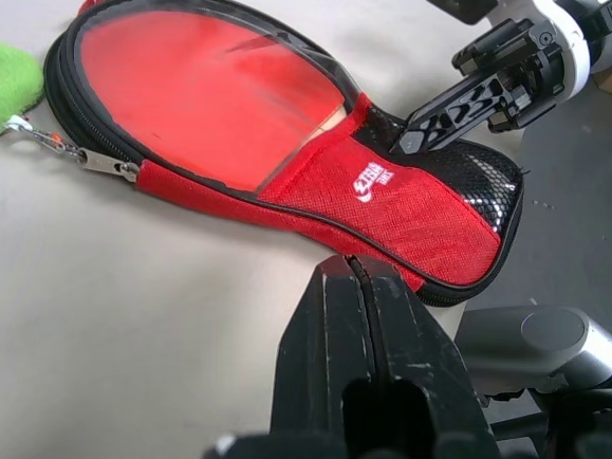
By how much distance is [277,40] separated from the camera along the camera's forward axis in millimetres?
274

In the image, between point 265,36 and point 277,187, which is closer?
point 277,187

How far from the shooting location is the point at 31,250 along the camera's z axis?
16.4 cm

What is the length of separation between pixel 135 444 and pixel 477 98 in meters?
0.225

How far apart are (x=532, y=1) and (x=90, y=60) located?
8.84 inches

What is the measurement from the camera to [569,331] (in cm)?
32.5

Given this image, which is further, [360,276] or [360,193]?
[360,193]

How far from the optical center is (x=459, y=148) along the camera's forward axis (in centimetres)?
25.5

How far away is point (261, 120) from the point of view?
0.752 feet

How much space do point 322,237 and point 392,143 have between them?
8.0 cm

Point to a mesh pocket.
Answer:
(482, 189)

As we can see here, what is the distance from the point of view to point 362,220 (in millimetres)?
203

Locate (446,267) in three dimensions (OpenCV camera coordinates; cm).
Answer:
(7.0, 1.9, 20.5)

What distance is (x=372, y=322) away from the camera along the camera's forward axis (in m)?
0.067

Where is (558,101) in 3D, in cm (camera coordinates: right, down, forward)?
(14.2, -7.2, 23.0)

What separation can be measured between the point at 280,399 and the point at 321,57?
0.255 meters

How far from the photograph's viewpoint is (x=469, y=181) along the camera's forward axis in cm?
24.0

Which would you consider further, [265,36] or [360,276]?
[265,36]
